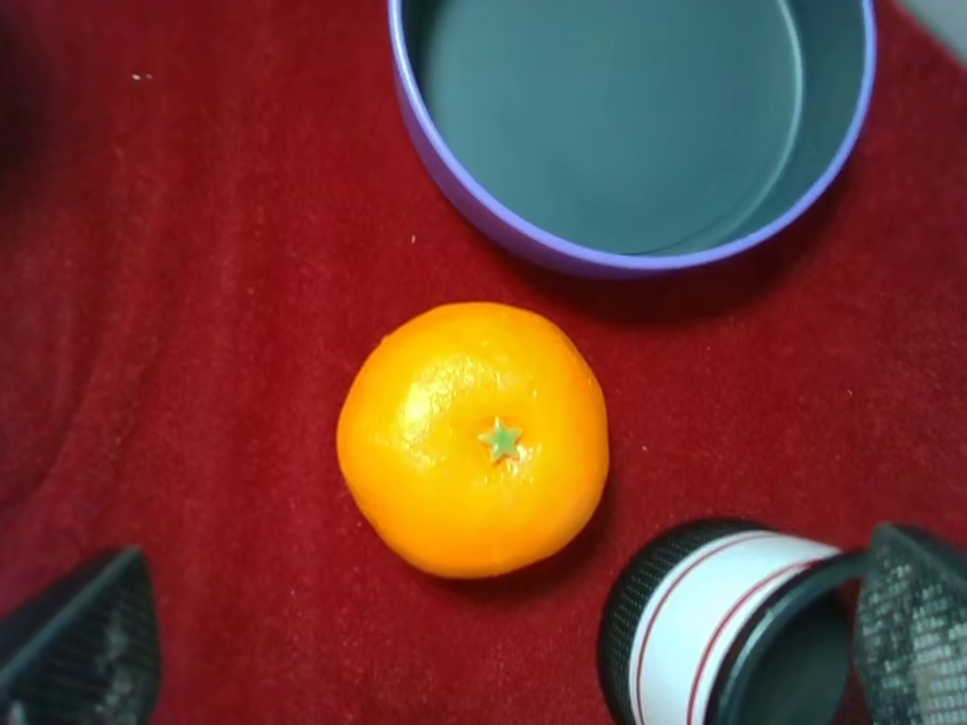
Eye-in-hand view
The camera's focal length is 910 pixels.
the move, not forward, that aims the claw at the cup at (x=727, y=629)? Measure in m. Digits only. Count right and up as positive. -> +0.054, -0.067
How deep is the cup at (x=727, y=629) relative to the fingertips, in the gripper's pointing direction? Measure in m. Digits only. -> 0.079
